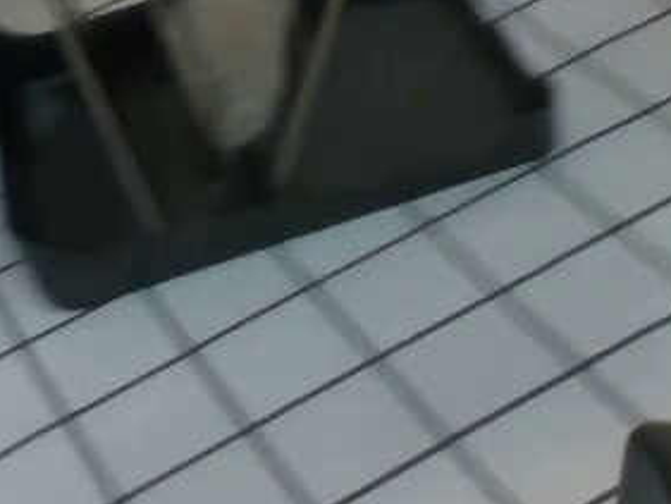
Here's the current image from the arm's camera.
(1) Between the surface at <385, 144> and the surface at <197, 469>, what's the distance? Measure in metres. A rough figure will do. Number only.
Solution: 0.15
(2) how far away is the surface at <411, 46> from the camera in this shot
Measure in metres. A rough figure will do. Number only.
Solution: 0.58
(3) Please report the distance between the lens and the surface at <385, 144>. Measure in metres. A rough figure will do. Number only.
Solution: 0.54
(4) The surface at <197, 469> — depth? Measure in metres. A rough figure will do. Number only.
Solution: 0.45
(5) If I'm looking through this camera, how far away is the surface at <598, 252>? Measure in metres. A rough figure will do. Number only.
Solution: 0.49
(6) I want to know how far the surface at <543, 230> is from the camera. Measure in metres. A rough figure will do. Number only.
Solution: 0.50
